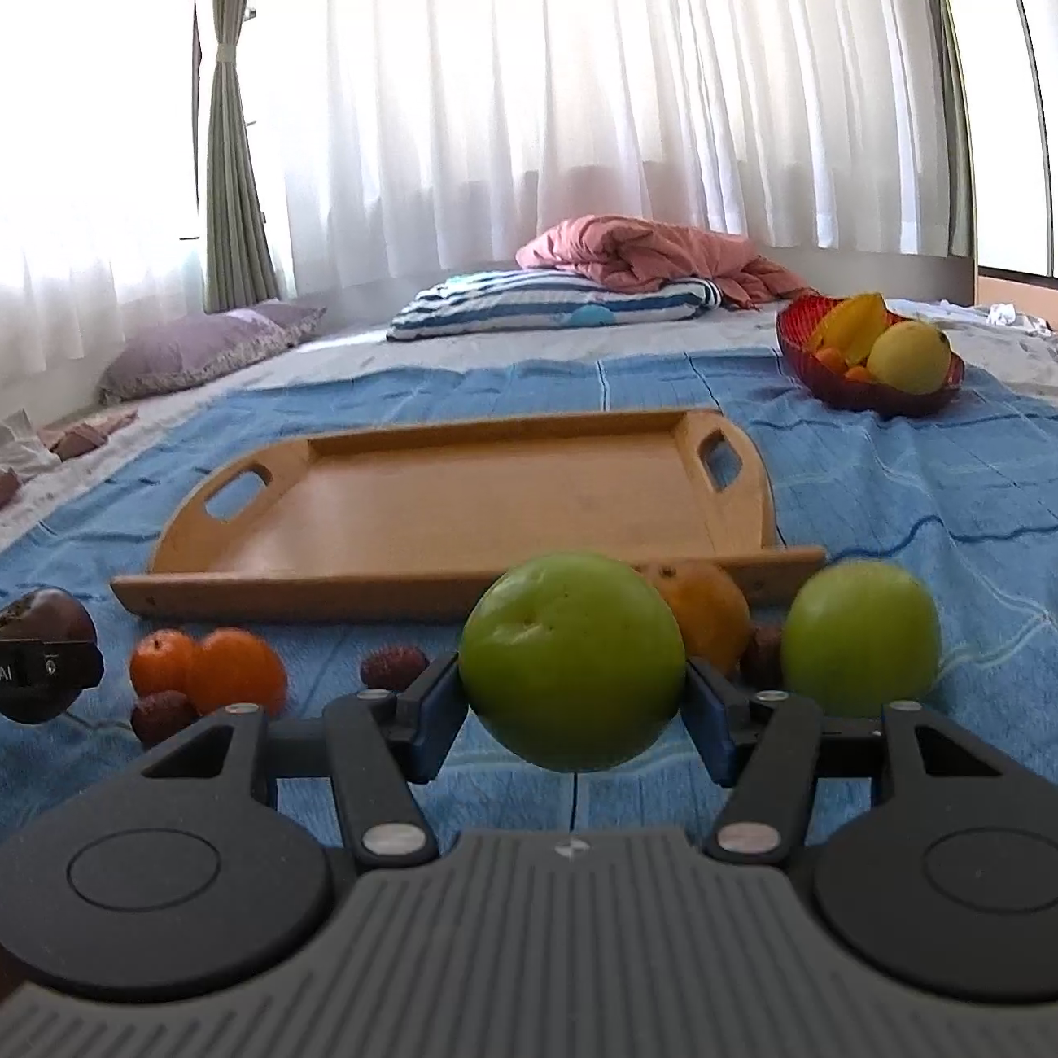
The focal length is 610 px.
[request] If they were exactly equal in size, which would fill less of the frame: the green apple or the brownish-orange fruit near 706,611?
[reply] The brownish-orange fruit.
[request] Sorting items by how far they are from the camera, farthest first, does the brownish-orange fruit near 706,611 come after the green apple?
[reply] No.
